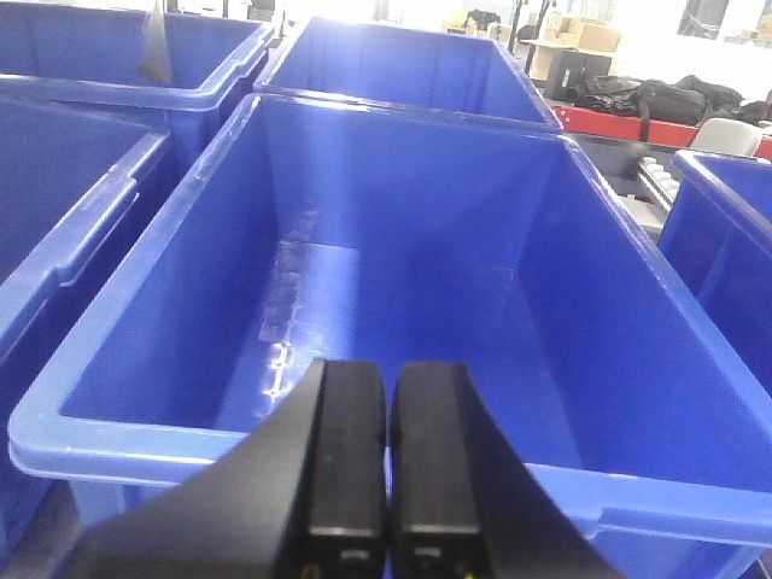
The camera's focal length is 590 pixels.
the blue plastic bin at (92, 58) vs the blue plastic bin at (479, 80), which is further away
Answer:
the blue plastic bin at (479, 80)
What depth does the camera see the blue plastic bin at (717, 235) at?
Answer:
approx. 55.2 cm
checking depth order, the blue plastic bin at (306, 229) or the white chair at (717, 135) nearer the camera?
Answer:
the blue plastic bin
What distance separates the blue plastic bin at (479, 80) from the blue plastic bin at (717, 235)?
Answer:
approx. 56.1 cm
